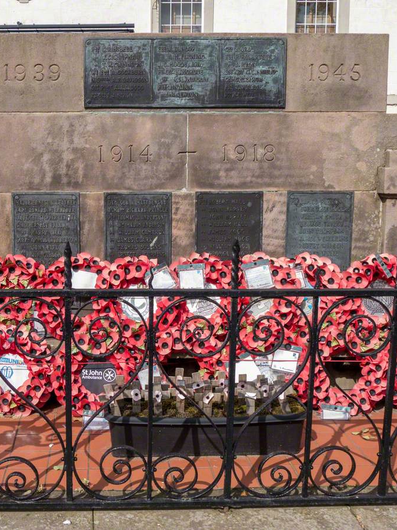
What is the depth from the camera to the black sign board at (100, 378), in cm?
490.6
